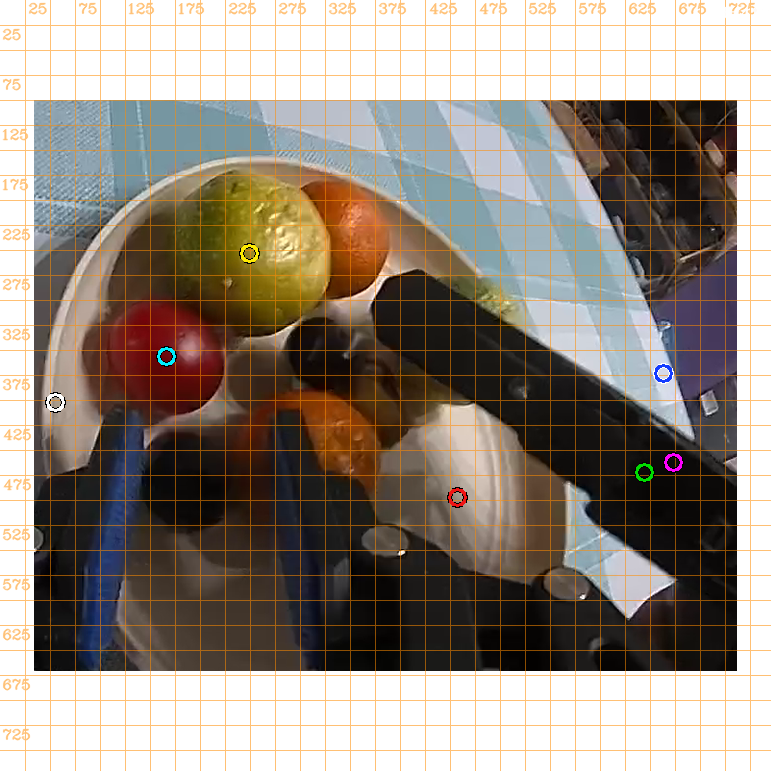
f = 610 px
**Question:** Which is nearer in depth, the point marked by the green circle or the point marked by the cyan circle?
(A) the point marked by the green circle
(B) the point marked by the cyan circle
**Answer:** A

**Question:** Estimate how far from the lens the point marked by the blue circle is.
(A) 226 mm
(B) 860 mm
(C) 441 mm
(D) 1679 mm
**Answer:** C

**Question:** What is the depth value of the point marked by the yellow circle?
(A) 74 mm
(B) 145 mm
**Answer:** B

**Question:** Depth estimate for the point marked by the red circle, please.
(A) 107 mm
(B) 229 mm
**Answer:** B

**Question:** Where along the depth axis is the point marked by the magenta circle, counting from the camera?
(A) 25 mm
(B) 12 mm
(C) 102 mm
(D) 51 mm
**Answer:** C

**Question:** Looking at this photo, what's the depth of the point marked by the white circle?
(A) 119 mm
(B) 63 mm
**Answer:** A

